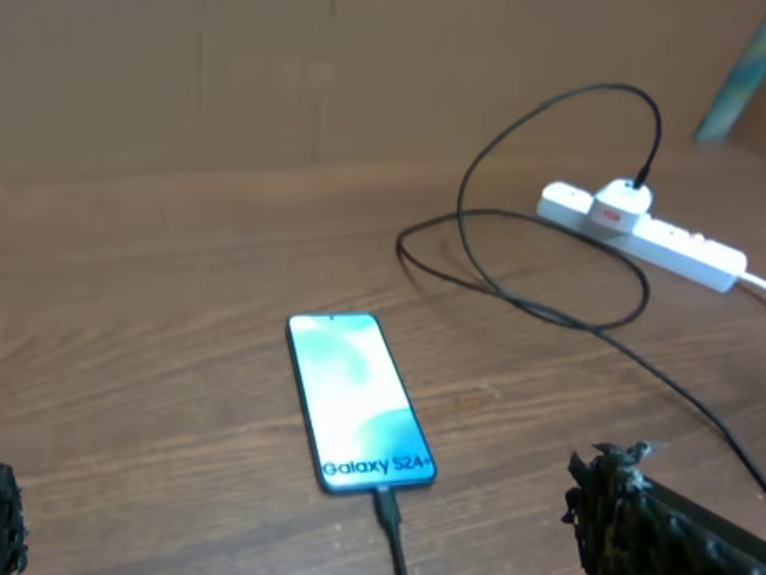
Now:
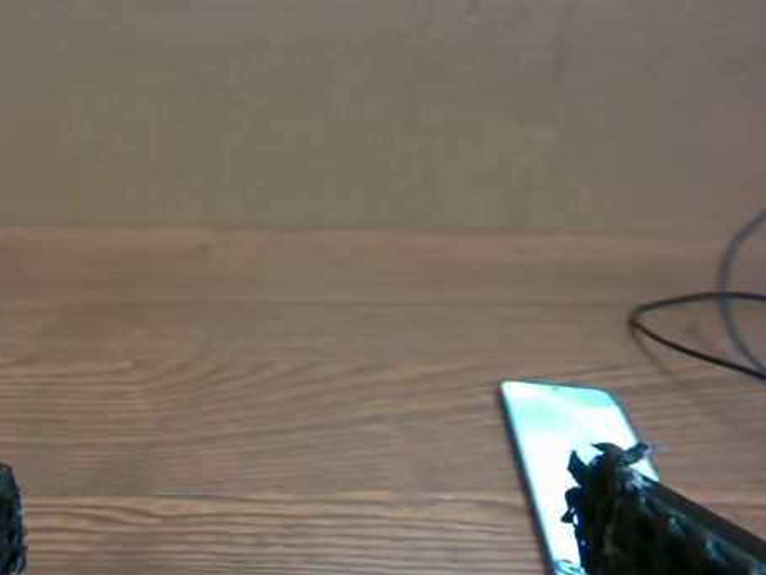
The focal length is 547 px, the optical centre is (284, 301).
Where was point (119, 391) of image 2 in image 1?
out of view
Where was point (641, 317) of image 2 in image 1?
[404, 241]
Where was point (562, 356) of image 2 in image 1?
[341, 285]
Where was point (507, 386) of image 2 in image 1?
[293, 321]
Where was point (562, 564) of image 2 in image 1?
[327, 467]
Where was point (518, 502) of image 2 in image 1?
[299, 421]
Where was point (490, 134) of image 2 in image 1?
[276, 74]
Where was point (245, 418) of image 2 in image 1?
[57, 390]
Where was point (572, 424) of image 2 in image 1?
[344, 348]
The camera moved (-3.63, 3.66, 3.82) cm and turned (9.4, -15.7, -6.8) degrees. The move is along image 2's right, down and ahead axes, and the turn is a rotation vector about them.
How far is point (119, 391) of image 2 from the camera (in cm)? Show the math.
In image 1: out of view, so can't triangulate
Estimated depth ≈ 37.1 cm
